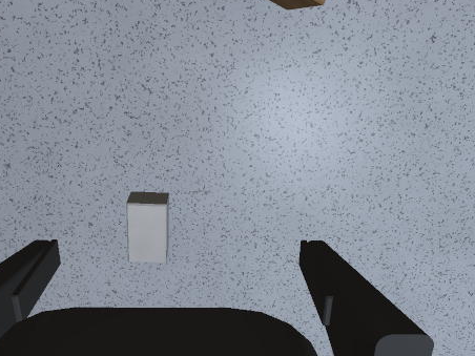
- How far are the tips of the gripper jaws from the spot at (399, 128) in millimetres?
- 193 millimetres
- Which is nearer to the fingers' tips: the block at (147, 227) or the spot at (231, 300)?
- the block at (147, 227)
